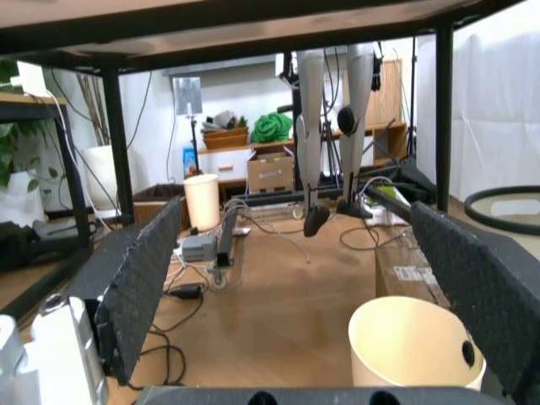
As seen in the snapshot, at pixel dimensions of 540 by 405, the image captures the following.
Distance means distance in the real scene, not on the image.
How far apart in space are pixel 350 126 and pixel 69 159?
154.1cm

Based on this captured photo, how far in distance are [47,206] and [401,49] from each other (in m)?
3.41

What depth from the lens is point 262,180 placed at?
214.5 cm

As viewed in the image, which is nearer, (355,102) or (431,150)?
(355,102)

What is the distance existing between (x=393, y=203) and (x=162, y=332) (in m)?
1.27

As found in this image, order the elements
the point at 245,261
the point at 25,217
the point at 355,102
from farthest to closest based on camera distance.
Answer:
1. the point at 25,217
2. the point at 245,261
3. the point at 355,102

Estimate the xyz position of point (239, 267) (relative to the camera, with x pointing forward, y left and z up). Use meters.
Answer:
(1.421, 0.157, -0.251)

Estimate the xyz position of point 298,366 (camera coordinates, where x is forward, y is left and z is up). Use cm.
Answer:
(83.9, -8.8, -37.7)

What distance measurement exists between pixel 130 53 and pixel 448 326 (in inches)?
37.98

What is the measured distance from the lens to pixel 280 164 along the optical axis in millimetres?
2120

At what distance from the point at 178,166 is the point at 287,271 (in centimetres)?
167.5

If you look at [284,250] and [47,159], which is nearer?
[284,250]

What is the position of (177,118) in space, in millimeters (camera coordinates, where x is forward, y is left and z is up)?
(2552, 861, 596)

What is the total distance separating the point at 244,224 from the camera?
6.343 ft

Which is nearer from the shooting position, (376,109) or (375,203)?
(375,203)

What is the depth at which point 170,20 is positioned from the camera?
0.58 metres

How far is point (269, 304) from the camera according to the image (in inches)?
44.42

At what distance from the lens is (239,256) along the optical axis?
5.045 ft

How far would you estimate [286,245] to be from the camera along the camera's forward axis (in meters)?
1.59

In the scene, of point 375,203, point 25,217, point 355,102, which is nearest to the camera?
point 355,102

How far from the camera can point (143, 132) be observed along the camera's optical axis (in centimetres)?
256.8

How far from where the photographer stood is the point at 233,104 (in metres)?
2.54

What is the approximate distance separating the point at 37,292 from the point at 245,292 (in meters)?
0.98
